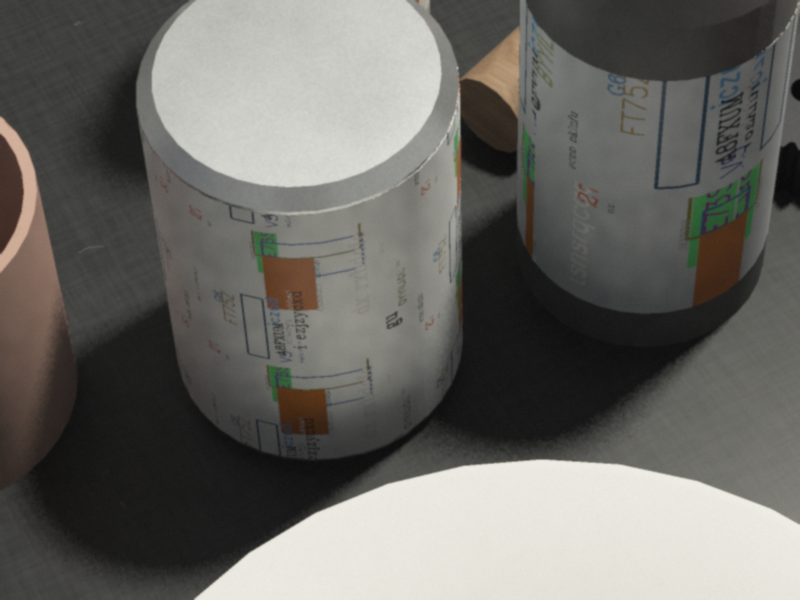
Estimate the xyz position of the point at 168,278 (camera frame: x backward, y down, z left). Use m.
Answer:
(-0.652, -0.005, 0.056)

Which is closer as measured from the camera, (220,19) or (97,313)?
(220,19)

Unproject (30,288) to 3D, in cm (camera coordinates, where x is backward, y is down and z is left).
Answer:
(-63.9, -0.3, 8.8)

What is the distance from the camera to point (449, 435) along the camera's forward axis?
68.5cm

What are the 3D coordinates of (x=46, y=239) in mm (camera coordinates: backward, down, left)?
(-648, -15, 85)

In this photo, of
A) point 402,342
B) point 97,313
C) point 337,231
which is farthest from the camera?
point 97,313

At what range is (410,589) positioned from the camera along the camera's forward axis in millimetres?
645

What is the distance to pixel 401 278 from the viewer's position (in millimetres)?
627

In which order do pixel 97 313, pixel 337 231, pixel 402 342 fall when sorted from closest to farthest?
pixel 337 231
pixel 402 342
pixel 97 313

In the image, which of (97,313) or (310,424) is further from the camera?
(97,313)

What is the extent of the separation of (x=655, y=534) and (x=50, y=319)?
15.6 cm

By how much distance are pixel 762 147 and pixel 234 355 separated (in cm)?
13.7

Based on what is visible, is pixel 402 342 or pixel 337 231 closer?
pixel 337 231

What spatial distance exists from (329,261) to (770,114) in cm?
11.6

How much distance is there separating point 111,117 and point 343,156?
0.549 feet

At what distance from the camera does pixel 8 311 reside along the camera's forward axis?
2.075 ft

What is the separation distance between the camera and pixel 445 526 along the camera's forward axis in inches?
25.58

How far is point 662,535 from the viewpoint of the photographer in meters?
0.647

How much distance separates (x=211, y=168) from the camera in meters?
0.597

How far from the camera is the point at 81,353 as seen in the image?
703 millimetres

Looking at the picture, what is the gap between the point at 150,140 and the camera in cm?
60.7

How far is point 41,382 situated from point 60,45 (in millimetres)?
138

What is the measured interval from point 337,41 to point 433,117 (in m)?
0.031
